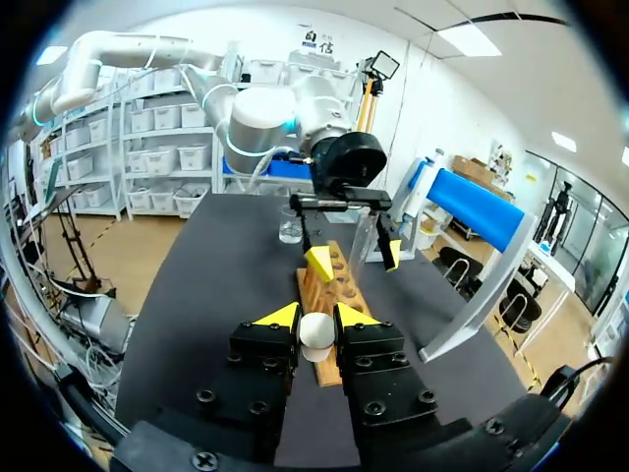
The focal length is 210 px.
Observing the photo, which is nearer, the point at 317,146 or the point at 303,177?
the point at 317,146

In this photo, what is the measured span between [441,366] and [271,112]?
511 mm

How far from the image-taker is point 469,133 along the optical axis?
8.403 ft

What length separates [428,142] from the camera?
2525 mm

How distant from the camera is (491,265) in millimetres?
1329

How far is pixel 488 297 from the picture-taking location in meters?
0.204

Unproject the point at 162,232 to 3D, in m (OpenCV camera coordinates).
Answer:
(-1.508, 0.024, 1.590)

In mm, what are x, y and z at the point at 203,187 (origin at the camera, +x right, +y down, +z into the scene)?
(-1187, -442, 1881)

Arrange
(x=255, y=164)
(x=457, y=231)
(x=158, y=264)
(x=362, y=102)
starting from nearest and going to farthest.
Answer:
(x=255, y=164) → (x=158, y=264) → (x=362, y=102) → (x=457, y=231)

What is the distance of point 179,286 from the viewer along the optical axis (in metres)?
0.318

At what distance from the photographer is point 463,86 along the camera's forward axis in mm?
2115

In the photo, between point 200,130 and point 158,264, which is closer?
point 158,264

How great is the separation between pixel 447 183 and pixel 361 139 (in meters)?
0.223

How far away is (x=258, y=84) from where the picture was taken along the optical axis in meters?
1.393

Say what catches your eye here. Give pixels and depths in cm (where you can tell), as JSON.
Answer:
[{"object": "rack", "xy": [339, 285], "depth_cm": 29.3}, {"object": "small glass beaker", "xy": [290, 226]}, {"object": "tube", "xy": [364, 237], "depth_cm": 28.7}, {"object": "small white stopper", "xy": [316, 337]}]

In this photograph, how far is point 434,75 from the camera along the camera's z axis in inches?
79.01

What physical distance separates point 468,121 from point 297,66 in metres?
2.929

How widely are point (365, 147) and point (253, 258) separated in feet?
1.129
